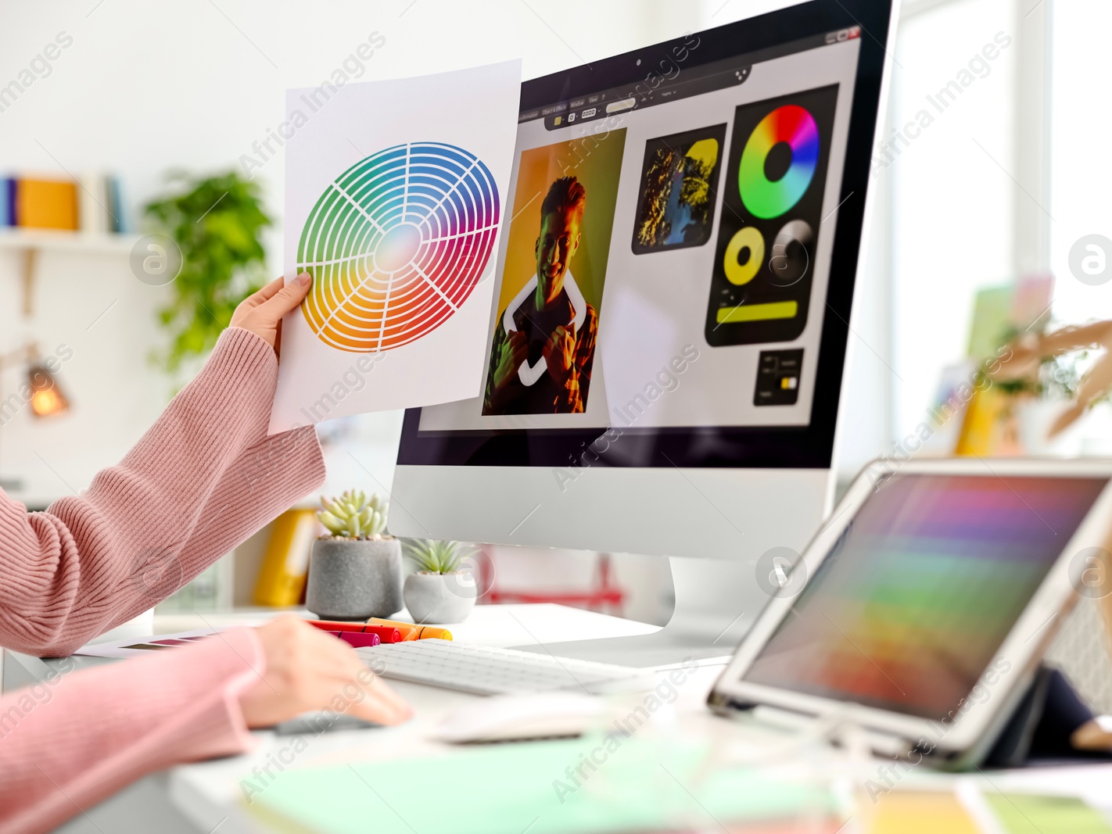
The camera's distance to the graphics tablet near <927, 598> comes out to 0.9 metres.
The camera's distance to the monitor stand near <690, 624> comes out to 1.3 metres.
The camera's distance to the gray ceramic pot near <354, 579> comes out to 1.5 metres.
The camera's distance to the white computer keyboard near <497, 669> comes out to 1.1 metres.
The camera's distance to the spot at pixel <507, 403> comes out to 1.3 metres.
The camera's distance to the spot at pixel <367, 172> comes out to 1.3 metres.
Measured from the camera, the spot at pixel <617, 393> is 1.2 metres away.
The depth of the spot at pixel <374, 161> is 1.3 metres.
